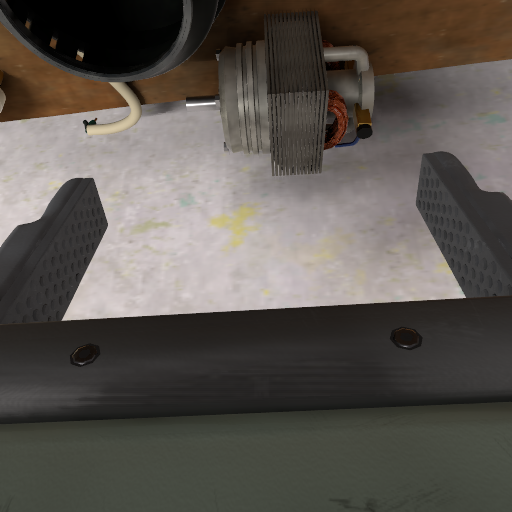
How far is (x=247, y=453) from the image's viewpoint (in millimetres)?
57

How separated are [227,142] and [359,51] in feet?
0.253

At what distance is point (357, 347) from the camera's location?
0.070 m

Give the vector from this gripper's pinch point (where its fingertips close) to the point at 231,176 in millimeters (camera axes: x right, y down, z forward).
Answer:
(-17, -31, 148)

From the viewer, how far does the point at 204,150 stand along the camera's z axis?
32.5cm

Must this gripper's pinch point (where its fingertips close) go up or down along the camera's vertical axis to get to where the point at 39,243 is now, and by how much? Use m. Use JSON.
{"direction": "down", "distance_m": 0.019}

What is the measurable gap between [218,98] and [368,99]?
0.074 meters

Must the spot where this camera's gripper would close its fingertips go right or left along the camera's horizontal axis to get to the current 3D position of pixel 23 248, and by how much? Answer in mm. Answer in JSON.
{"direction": "left", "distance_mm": 63}

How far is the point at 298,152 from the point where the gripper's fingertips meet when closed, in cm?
8.7

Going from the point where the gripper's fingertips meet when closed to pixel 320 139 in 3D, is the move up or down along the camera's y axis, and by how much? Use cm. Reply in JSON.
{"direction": "up", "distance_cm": 3.6}

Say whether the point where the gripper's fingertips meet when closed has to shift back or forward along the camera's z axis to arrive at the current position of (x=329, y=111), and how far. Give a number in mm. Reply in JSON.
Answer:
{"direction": "forward", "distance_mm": 77}

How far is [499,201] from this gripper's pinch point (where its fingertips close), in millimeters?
76

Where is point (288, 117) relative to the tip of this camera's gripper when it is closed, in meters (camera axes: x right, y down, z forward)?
(0.015, -0.043, 0.057)

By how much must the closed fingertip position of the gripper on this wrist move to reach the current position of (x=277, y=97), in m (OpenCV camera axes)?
(0.009, -0.049, 0.046)

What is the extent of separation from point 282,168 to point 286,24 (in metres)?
0.071

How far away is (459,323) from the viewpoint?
7.3 centimetres

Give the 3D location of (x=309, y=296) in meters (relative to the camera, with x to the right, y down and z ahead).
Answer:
(0.030, 0.023, 0.261)

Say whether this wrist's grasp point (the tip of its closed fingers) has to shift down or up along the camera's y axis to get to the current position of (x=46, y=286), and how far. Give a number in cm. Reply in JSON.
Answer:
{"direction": "down", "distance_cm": 3.1}

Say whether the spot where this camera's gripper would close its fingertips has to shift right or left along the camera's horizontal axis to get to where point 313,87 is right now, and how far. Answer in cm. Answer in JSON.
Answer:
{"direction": "right", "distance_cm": 2.5}

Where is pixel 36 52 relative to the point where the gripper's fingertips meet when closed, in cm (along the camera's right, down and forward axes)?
(-8.8, -5.8, 2.2)
